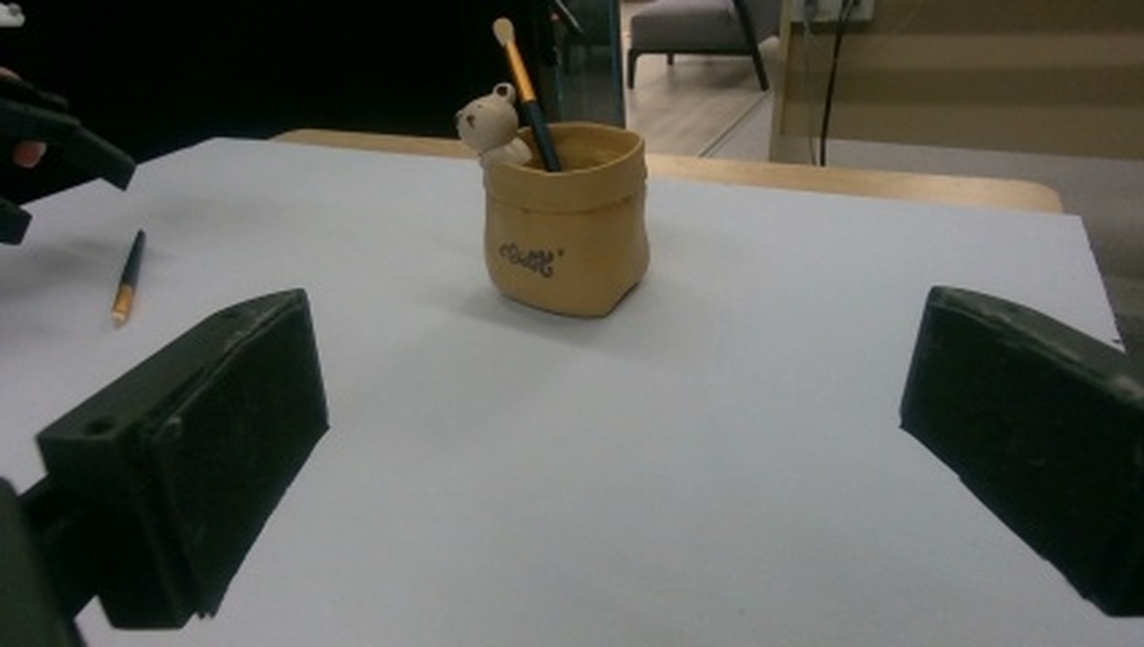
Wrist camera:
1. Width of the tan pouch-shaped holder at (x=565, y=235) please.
approx. 7.6 centimetres
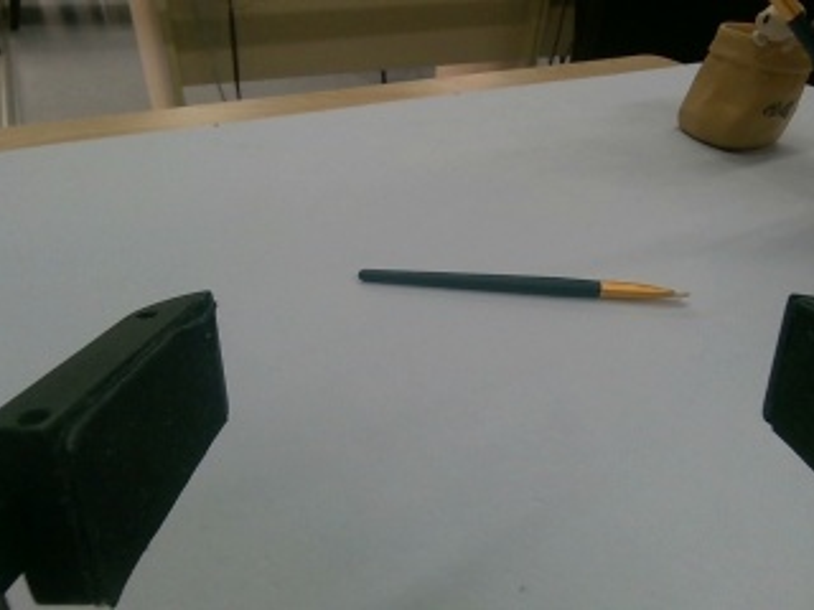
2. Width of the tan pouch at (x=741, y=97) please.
approx. 7.6 centimetres
